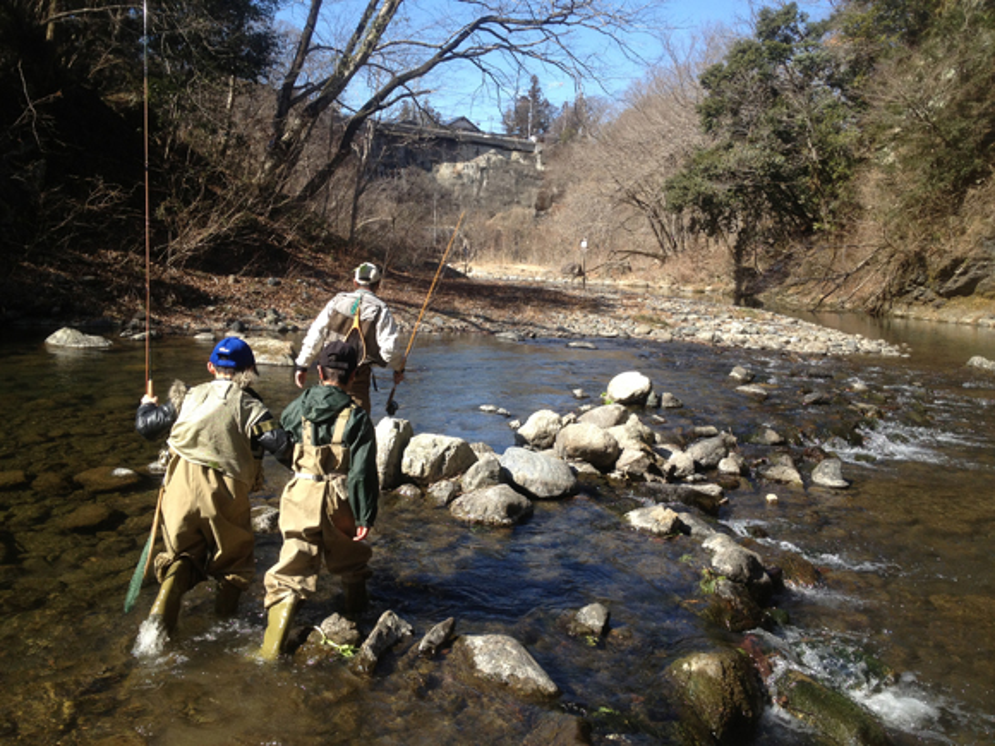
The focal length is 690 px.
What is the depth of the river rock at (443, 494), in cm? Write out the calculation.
Opposite edges: (426, 491), (460, 491)
Actual size: about 28.3 cm
Apparent size = 460 - 426 = 34 px
Depth = focal length * actual size / apparent size = 690 * 28.3 / 34 = 574.3 cm
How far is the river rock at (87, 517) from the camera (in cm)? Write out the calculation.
Opposite edges: (61, 529), (110, 507)
Actual size: about 37.8 cm
Apparent size = sqrt((110 - 61)^2 + (529 - 507)^2) = 54 px
Depth = focal length * actual size / apparent size = 690 * 37.8 / 54 = 483.0 cm
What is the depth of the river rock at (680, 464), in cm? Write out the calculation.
Opposite edges: (662, 467), (695, 467)
Actual size: about 31.9 cm
Apparent size = 695 - 662 = 33 px
Depth = focal length * actual size / apparent size = 690 * 31.9 / 33 = 667.0 cm
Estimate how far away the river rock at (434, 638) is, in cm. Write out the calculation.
Opposite edges: (418, 653), (454, 619)
Actual size: about 25.0 cm
Apparent size = sqrt((454 - 418)^2 + (653 - 619)^2) = 50 px
Depth = focal length * actual size / apparent size = 690 * 25.0 / 50 = 345.0 cm
